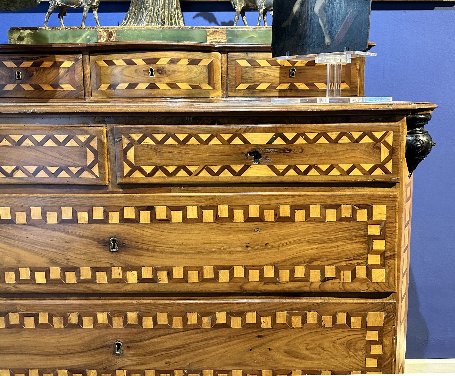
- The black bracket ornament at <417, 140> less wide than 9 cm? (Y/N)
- Y
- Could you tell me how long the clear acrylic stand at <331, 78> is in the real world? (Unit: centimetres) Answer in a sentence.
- End to end, the clear acrylic stand at <331, 78> spans about 21.8 cm.
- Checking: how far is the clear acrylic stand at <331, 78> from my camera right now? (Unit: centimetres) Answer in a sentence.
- The camera's distance to the clear acrylic stand at <331, 78> comes out to 109.1 cm.
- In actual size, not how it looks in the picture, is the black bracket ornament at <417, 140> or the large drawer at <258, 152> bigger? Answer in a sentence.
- Physically, out of the large drawer at <258, 152> and the black bracket ornament at <417, 140>, the larger is the large drawer.
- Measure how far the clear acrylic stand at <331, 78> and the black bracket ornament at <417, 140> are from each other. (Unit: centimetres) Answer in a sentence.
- The direct distance between the clear acrylic stand at <331, 78> and the black bracket ornament at <417, 140> works out to 20.7 cm.
